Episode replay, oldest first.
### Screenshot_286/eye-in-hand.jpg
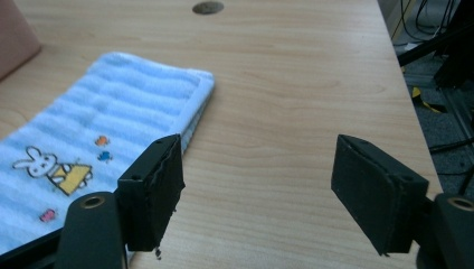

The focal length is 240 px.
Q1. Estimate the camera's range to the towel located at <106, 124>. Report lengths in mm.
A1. About 199 mm.

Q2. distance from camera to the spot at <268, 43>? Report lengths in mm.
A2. The depth is 297 mm.

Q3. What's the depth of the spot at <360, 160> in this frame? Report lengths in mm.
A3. 79 mm from the camera.

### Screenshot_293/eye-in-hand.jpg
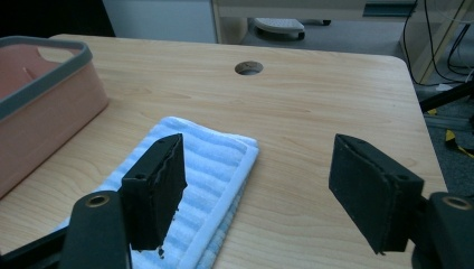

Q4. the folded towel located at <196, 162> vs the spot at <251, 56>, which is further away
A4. Probably the spot at <251, 56>.

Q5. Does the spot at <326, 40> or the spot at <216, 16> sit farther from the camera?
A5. The spot at <326, 40> is further away.

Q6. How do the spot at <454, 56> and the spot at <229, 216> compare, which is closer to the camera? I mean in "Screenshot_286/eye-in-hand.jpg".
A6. The spot at <229, 216>, it seems.

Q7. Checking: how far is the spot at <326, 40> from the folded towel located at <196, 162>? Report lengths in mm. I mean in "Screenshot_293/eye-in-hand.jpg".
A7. They're about 1781 mm apart.

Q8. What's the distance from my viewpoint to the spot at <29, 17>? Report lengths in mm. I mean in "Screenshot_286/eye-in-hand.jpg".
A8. Around 385 mm.

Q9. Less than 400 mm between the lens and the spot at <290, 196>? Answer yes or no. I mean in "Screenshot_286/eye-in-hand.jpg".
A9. Yes

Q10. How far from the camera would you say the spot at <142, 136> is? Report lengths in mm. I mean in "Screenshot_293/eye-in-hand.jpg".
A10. About 315 mm from the camera.

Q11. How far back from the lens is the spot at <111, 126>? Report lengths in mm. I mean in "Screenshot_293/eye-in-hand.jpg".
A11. Its depth is about 335 mm.

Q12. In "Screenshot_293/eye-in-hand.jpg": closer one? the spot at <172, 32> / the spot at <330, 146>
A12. That would be the spot at <330, 146>.

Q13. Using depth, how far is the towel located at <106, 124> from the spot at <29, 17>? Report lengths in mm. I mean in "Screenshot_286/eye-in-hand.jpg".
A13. My estimate is 340 mm.

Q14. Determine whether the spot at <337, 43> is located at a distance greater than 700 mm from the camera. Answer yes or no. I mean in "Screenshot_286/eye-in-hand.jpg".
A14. No

